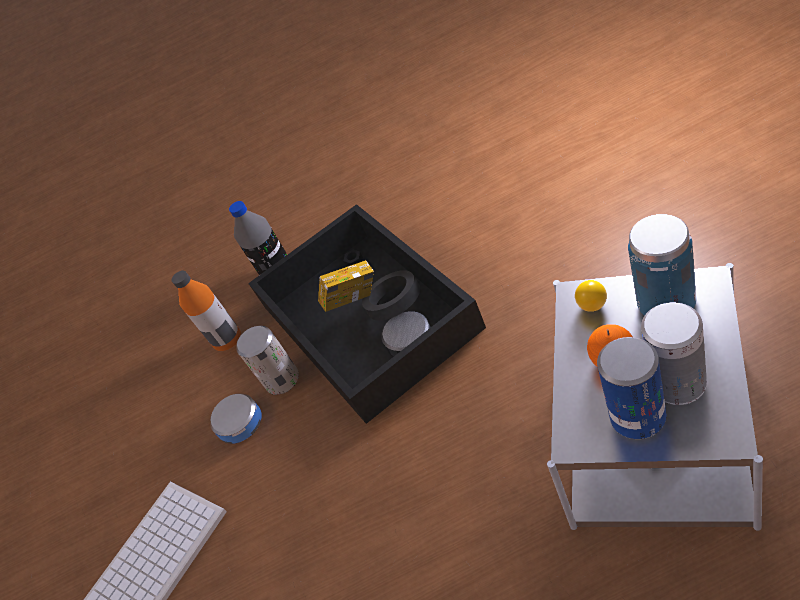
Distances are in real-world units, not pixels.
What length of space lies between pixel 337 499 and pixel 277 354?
0.270 meters

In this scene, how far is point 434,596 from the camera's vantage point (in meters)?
1.098

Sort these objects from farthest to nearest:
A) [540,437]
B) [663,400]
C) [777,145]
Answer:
[777,145] → [540,437] → [663,400]

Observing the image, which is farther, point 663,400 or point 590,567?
point 590,567

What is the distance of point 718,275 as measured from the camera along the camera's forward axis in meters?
1.074

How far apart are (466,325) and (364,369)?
7.73 inches

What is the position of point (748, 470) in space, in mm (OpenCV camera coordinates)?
(457, 223, 1057)

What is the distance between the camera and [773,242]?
4.258 ft

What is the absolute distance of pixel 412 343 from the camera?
1.301 meters

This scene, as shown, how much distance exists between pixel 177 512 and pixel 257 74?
1302mm

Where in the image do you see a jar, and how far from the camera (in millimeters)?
(662,262), 969 millimeters

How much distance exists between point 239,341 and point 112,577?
0.418 metres

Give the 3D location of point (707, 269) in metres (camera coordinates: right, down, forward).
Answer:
(0.414, -0.041, 1.086)

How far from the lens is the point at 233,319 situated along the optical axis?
62.43 inches

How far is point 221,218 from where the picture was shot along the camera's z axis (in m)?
1.815

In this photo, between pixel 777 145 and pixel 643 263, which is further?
pixel 777 145

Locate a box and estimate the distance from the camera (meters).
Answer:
[345,285], 1.389 meters

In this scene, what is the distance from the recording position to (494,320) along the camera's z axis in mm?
1376

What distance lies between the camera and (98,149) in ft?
7.216
